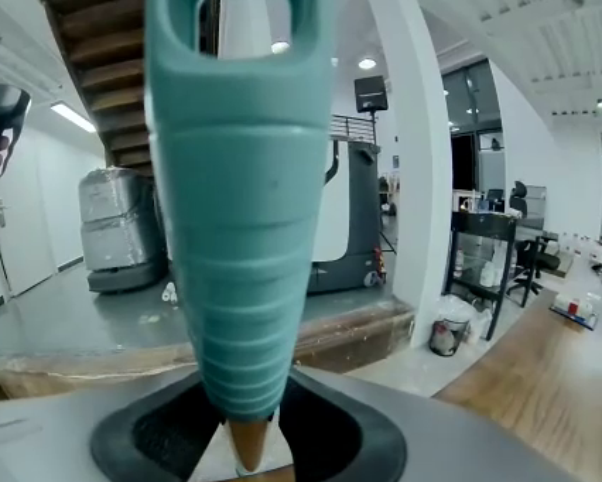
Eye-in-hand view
depth reading for the spot at 352,280:
4.8 feet
est. distance the spot at 352,280 to the spot at 89,300:
6.9 feet
the spot at 65,286 depth (from camera):
4.5 feet
the spot at 91,151 depth value:
9.5 feet
the spot at 402,209 range from camera:
4.3 feet
